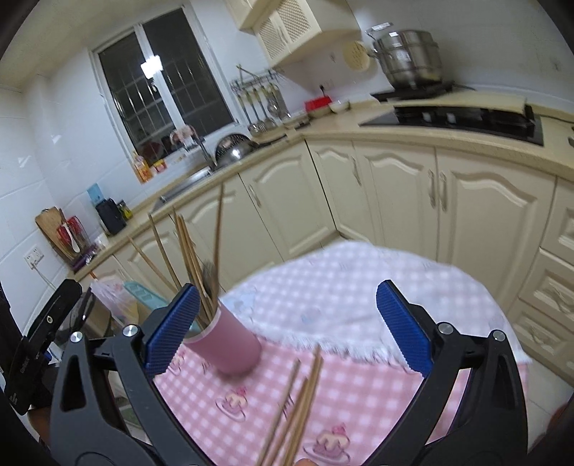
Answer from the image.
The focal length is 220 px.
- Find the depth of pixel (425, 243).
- The depth is 79.6 cm.
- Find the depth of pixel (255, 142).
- The depth is 128.5 cm.
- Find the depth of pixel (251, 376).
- The depth is 25.8 cm.
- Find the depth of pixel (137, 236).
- The depth is 99.0 cm.
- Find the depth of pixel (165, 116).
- The depth is 139.1 cm.
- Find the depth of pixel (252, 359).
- The depth is 27.1 cm.
